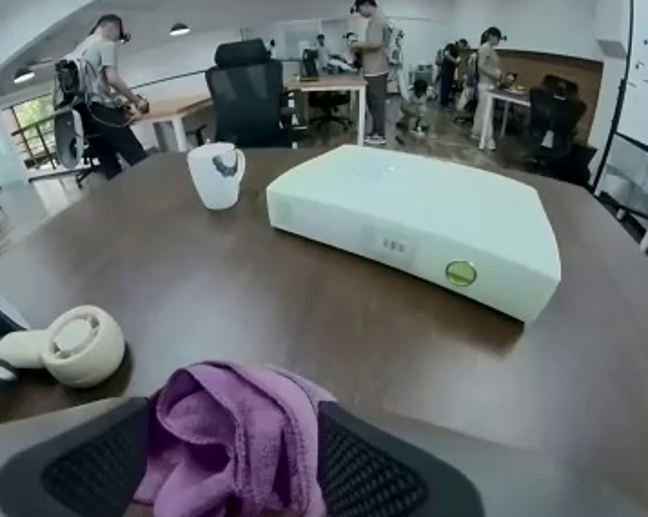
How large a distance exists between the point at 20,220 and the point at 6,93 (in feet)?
10.33

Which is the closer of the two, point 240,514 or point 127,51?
point 240,514

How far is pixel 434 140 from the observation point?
3.52 metres

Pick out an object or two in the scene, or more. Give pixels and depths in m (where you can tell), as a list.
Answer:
- fan (80, 345): 0.154 m
- cloth (231, 441)

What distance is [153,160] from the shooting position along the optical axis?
66.7 cm

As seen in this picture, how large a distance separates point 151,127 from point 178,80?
0.72 meters

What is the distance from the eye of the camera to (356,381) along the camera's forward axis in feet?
0.68

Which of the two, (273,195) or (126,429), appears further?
(273,195)

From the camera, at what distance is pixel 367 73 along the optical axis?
9.117ft

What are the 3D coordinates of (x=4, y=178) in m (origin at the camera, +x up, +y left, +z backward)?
(1.523, 5.272, -2.517)

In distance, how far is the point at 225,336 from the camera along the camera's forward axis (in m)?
0.23

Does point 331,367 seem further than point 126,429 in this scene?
Yes

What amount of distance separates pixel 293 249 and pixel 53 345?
27.7cm

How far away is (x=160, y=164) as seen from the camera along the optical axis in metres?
0.63

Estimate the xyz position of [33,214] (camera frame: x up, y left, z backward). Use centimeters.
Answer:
(57.6, 331.2, -200.9)

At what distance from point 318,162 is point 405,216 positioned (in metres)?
0.18

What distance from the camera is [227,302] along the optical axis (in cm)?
26.1

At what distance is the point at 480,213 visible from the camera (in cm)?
29.8
